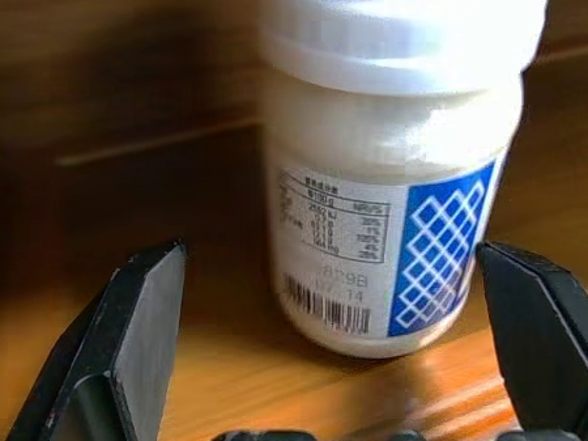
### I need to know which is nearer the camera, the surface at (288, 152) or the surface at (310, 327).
surface at (288, 152)

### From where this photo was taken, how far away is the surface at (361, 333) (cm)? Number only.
12.7

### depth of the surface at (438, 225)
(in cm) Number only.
11.0

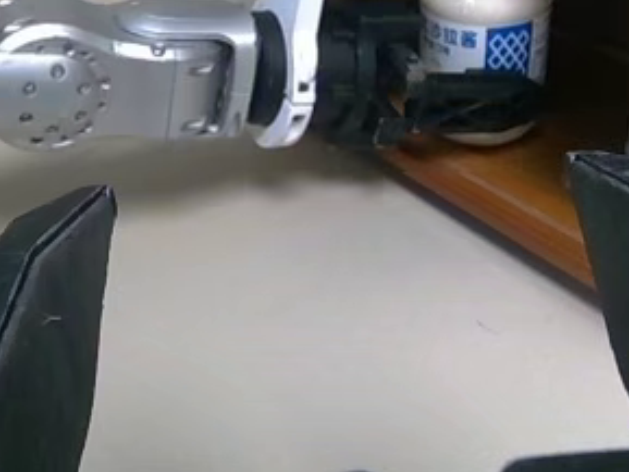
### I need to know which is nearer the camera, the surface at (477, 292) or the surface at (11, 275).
surface at (11, 275)

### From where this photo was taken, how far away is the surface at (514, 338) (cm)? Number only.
31.8

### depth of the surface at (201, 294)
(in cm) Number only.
33.6

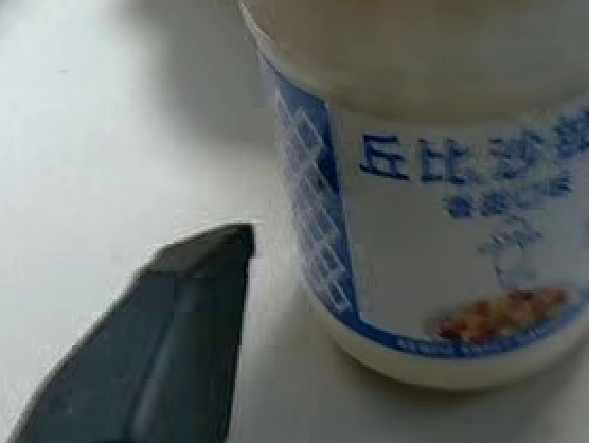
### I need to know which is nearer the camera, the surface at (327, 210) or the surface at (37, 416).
surface at (37, 416)

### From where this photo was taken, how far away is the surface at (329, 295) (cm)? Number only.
12.9

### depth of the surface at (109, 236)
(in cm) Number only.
17.0

